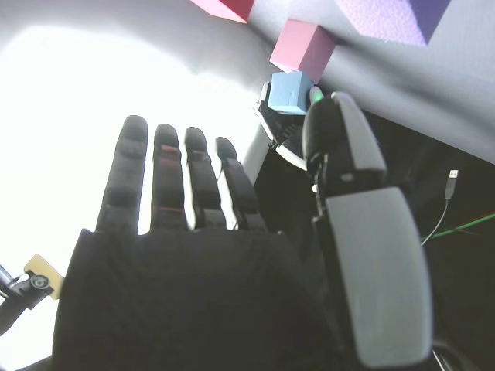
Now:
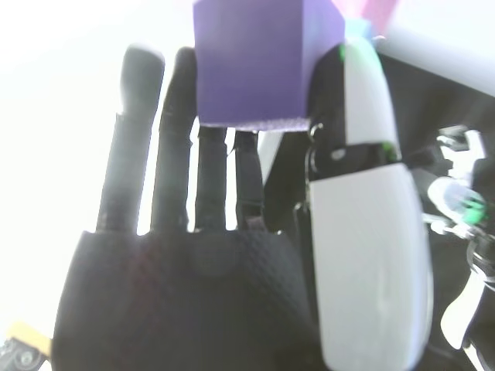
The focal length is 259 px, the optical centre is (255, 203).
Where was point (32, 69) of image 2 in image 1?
[63, 83]
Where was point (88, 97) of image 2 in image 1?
[101, 109]
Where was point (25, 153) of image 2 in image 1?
[44, 146]
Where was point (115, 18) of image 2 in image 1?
[131, 54]
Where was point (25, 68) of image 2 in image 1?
[58, 81]
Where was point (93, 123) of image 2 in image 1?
[102, 130]
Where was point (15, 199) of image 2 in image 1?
[26, 184]
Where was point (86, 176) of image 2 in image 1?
[88, 172]
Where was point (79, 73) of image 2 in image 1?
[98, 90]
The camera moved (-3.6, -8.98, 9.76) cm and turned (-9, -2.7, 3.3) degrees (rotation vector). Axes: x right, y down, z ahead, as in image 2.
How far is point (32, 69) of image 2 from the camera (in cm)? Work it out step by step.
Same point in image 1: (63, 83)
Lens distortion: too large to triangulate
Depth ~ 36.7 cm
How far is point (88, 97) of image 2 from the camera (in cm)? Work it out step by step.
Same point in image 1: (101, 109)
Lens distortion: small
Corrected for the turn = (101, 109) rotated by (9, 2.7, -3.3) degrees = (101, 73)
Disparity in y = 73 - 97 = -24 px
Pixels from centre = 73 - 203 = -130 px
Depth = (focal length * move down - pixels from centre * move ahead) / disparity = (259 * (-8.98) - (-130) * 9.76) / (-24) = (-2325.82 - (-1268.8)) / (-24) = -1057.02 / (-24) = 44.0 cm
